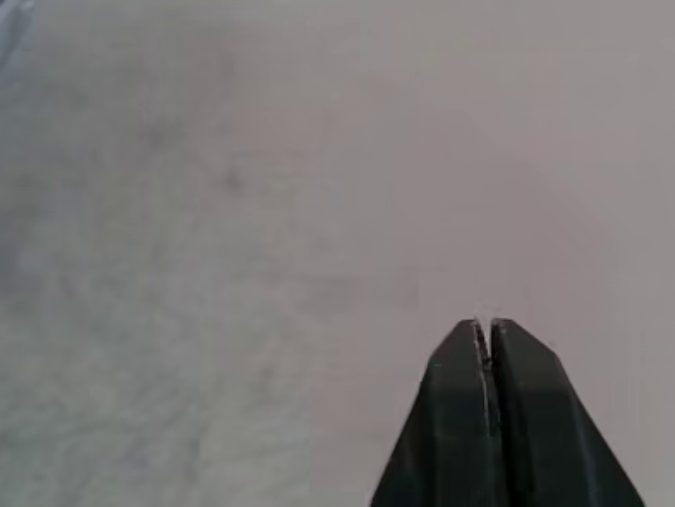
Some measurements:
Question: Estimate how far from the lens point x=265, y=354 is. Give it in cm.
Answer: approx. 17.7 centimetres

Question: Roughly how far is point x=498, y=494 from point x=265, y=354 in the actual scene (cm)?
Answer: approx. 11.3 centimetres

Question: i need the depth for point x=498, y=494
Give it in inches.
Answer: approx. 2.7 inches

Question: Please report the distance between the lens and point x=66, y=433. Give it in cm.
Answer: approx. 17.2 centimetres

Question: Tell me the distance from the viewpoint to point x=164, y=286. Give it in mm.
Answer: approx. 180 millimetres

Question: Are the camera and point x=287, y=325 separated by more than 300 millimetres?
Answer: no

